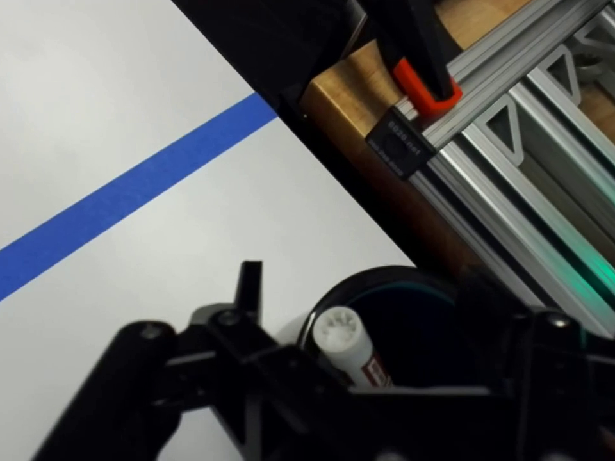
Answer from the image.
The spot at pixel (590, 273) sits 28.0 cm from the camera.
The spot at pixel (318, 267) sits 29.4 cm from the camera.
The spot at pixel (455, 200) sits 29.0 cm from the camera.
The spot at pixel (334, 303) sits 19.1 cm from the camera.
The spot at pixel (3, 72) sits 27.4 cm from the camera.
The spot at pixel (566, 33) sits 34.6 cm from the camera.
